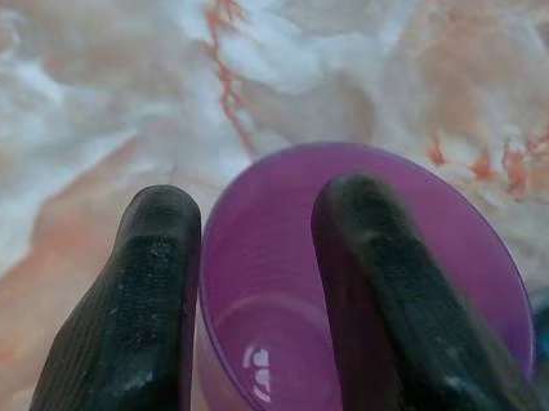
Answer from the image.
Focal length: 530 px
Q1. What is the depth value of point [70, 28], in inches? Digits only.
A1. 9.5

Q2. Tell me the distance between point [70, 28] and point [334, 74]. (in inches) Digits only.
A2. 5.3

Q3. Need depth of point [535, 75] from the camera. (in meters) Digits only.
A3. 0.309

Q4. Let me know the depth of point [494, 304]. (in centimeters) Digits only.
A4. 12.4

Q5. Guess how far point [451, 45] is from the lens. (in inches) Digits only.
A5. 12.0

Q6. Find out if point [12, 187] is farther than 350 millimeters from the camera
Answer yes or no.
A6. No

